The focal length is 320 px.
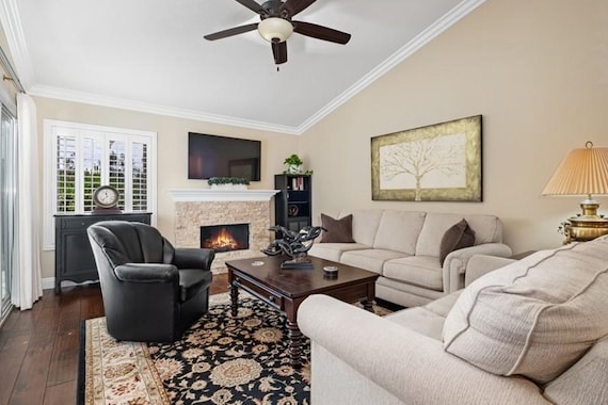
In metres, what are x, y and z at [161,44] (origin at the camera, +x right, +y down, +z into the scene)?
(-1.47, -1.64, 3.35)

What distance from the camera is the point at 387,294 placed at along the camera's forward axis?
10.1ft

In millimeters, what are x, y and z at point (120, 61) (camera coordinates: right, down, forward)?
(-2004, -1541, 3542)

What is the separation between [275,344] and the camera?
235 centimetres

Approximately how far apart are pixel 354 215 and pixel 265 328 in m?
2.19

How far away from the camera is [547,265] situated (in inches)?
35.0

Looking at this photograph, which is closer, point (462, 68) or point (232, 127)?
point (462, 68)

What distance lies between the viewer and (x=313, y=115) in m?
5.50

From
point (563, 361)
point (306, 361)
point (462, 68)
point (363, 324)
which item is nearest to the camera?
point (563, 361)

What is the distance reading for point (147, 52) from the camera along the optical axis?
11.3 feet

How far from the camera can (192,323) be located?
2.71 meters

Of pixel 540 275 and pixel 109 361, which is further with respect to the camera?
pixel 109 361

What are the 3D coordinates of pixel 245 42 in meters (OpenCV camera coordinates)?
(-0.63, -1.74, 3.49)

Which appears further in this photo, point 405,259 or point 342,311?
point 405,259

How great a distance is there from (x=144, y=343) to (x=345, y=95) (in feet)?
13.4

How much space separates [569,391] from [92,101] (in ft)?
16.7

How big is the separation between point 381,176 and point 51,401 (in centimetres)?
384

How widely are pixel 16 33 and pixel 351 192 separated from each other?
13.4ft

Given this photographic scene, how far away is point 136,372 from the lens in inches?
79.2

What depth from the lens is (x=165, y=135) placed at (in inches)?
185

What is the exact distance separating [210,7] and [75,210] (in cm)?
297

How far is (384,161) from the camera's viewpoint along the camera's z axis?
14.1 feet

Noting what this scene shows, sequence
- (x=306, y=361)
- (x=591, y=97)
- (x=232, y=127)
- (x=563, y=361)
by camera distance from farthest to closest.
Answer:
(x=232, y=127), (x=591, y=97), (x=306, y=361), (x=563, y=361)
